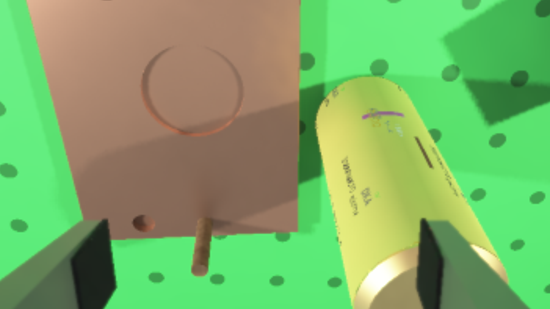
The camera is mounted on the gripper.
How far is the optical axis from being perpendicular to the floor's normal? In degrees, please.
57 degrees.

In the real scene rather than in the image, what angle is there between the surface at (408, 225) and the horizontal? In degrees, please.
90 degrees.

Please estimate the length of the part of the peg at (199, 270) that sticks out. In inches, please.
1.5 inches.

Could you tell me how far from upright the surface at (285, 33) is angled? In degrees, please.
90 degrees.

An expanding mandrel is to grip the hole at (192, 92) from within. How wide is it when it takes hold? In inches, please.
2.0 inches.

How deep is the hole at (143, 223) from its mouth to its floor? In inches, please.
0.2 inches.

